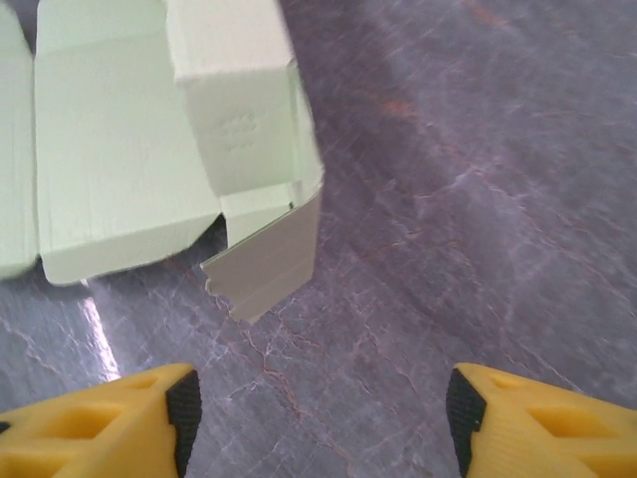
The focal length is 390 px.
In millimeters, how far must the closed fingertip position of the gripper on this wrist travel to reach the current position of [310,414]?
127

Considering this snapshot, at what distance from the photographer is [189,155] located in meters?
0.239

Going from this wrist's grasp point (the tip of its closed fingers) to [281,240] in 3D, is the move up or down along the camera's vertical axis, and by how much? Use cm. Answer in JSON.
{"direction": "up", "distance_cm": 3.4}

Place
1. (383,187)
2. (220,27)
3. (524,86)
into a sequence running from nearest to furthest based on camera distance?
(220,27) < (383,187) < (524,86)

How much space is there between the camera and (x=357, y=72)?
0.258 metres

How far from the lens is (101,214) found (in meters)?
0.227

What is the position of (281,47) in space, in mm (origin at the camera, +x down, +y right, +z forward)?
(-60, -13, 124)

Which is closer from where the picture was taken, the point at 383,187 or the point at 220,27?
the point at 220,27

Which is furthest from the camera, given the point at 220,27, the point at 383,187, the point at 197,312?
the point at 383,187

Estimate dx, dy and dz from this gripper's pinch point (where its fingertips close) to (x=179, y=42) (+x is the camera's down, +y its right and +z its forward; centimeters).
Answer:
(-9.7, -4.6, 3.0)

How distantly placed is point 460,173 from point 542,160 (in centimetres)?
5.5

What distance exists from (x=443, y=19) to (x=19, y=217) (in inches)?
11.78

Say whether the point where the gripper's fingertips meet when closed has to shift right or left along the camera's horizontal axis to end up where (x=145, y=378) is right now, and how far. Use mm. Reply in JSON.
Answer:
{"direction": "left", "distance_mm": 37}

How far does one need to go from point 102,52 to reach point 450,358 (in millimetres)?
291

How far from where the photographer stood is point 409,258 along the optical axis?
0.228 m

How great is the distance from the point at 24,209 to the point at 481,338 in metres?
0.273

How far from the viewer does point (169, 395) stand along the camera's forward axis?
77mm

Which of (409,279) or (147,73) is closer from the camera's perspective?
(409,279)

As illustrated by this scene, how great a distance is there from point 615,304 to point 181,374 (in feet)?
0.809

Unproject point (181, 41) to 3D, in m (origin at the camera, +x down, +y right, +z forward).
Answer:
(-0.062, -0.045, 0.124)

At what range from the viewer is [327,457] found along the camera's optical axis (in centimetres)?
20.0

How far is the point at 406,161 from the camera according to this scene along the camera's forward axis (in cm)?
24.3

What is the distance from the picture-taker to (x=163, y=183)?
0.234m

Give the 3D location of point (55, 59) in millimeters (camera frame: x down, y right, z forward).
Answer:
(-116, -175, 252)

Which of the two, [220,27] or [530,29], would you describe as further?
[530,29]

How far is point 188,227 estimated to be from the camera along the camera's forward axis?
22.7 centimetres

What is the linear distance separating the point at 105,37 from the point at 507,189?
0.921 ft
